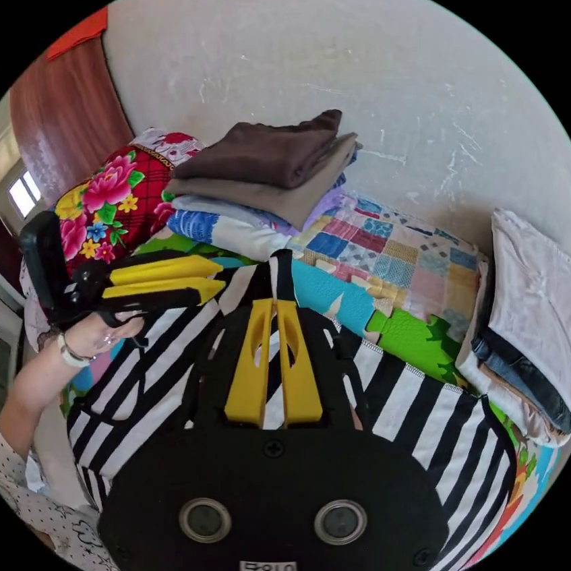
Input: If I drew a straight line from the shirt at (420, 405) to the bed at (406, 331), how long would it be?
A) 0.635 m
B) 0.228 m
C) 0.136 m
D) 0.380 m
Output: C
Input: If I drew a straight line from pixel (166, 362) to pixel (146, 217), how long would it be?
A) 0.573 m
B) 0.305 m
Output: A
Input: If I drew a straight line from pixel (154, 325) to pixel (424, 311), how long would it be?
A) 0.584 m
B) 0.416 m
Output: A
Input: If I drew a straight line from pixel (392, 249) to pixel (210, 195), how long would it be?
A) 0.470 m
B) 1.821 m
C) 0.925 m
D) 0.239 m
Output: A
Input: How far off is the shirt at (420, 405) from whoever took this picture?
A) 0.138 m
B) 0.215 m
Output: B
Input: More than 0.2 m between the camera and the bed at (406, 331)?
A) No
B) Yes
Output: B
